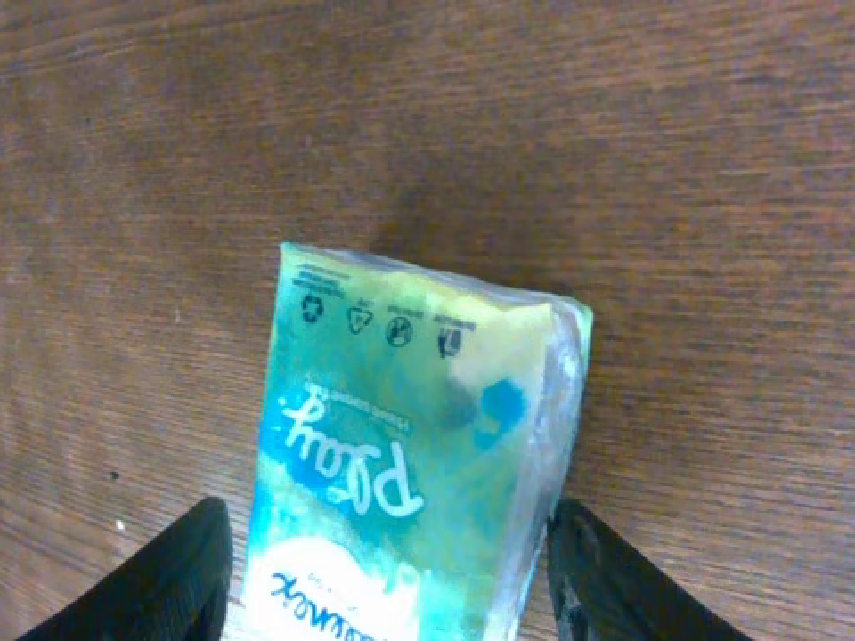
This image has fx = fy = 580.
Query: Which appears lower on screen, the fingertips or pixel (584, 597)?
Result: pixel (584, 597)
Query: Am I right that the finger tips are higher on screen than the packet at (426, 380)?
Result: no
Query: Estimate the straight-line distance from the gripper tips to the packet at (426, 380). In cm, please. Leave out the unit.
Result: 3.1
